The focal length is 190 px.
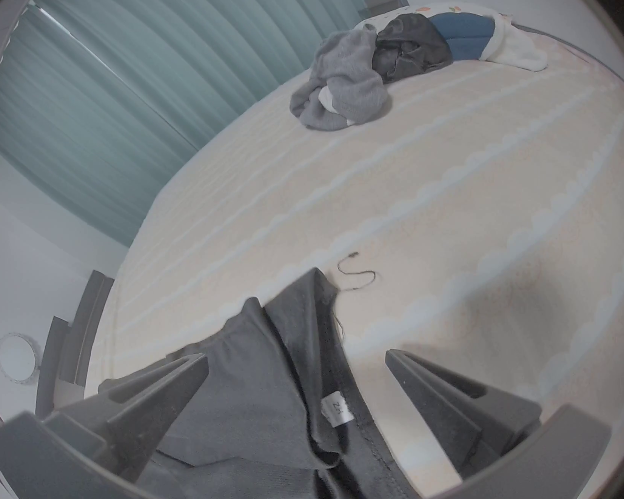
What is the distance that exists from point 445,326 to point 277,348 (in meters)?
0.116

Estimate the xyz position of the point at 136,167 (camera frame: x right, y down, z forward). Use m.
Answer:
(-1.469, -0.730, 1.202)

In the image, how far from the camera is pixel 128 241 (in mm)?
1780

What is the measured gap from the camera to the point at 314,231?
190 millimetres

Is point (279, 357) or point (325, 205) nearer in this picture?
point (279, 357)

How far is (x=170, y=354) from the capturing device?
19.1 centimetres

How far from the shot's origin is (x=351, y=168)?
0.695 feet

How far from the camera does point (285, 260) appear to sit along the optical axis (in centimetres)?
18.9

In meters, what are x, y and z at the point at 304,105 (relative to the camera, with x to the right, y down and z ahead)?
(-0.009, -0.302, 0.358)

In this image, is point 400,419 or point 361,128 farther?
point 361,128

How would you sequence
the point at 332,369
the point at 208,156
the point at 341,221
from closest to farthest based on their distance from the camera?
1. the point at 332,369
2. the point at 341,221
3. the point at 208,156

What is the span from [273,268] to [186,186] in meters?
0.694

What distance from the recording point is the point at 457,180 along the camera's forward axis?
5.64 inches

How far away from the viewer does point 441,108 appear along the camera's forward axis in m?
0.193

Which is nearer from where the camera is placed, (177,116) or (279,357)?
(279,357)

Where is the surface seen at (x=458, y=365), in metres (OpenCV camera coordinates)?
(0.086, 0.064, 0.087)

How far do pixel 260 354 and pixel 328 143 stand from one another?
27.6 centimetres

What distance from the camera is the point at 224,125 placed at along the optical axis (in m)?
1.184

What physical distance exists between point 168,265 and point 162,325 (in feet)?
0.485

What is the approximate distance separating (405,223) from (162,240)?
0.598 meters

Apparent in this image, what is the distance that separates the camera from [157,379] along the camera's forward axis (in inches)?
1.94

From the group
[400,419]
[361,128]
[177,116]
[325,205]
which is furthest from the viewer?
[177,116]

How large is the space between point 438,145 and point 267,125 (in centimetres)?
46.0
